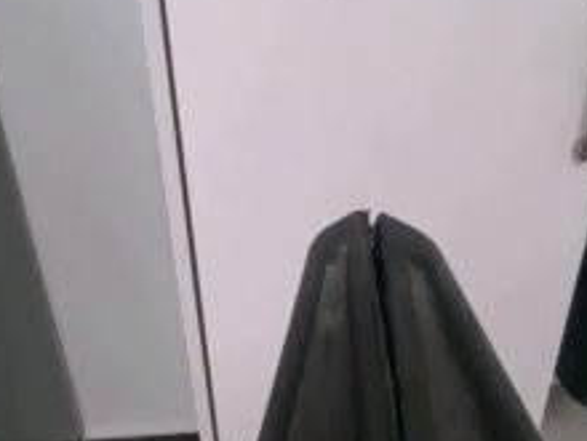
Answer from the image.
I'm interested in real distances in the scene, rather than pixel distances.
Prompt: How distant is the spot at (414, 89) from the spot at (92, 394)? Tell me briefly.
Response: 0.59 m

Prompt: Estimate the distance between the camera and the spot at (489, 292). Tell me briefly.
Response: The camera is 0.50 m from the spot at (489, 292).

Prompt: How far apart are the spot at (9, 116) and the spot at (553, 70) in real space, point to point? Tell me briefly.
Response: Best guess: 0.44 m.

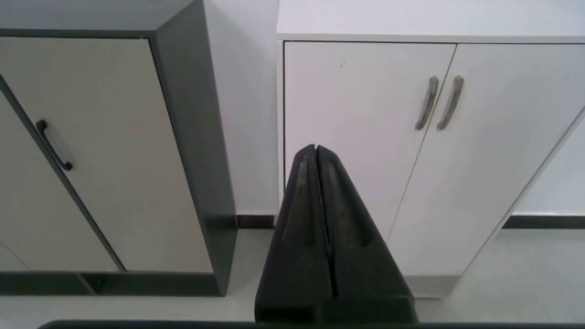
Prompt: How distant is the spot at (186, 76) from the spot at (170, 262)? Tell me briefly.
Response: 0.45 m

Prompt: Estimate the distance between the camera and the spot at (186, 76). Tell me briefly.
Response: The camera is 0.47 m from the spot at (186, 76).

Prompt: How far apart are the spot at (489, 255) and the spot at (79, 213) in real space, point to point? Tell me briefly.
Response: Best guess: 1.09 m.

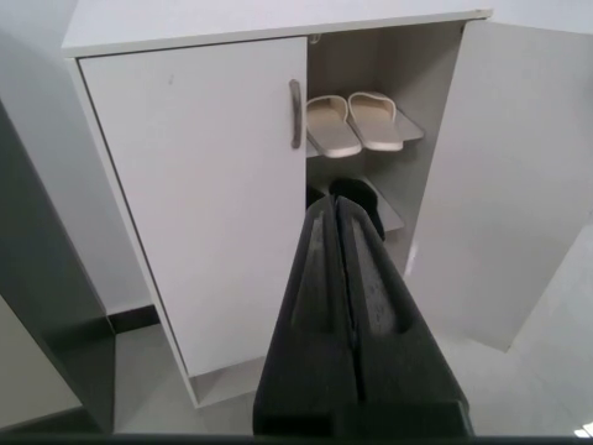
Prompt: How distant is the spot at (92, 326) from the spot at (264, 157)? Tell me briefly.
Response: 0.55 m

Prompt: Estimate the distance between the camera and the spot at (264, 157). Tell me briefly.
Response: The camera is 0.49 m from the spot at (264, 157).

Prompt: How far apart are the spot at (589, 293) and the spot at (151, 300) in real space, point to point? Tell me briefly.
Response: Best guess: 1.09 m.

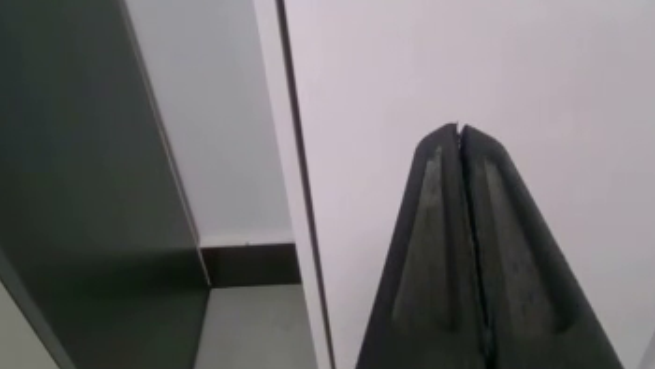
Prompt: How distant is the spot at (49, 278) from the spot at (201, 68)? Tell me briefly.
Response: 0.23 m

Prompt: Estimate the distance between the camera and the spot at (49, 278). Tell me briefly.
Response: The camera is 0.39 m from the spot at (49, 278).

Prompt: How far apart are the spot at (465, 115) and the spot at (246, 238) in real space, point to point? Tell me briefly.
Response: Best guess: 0.45 m.

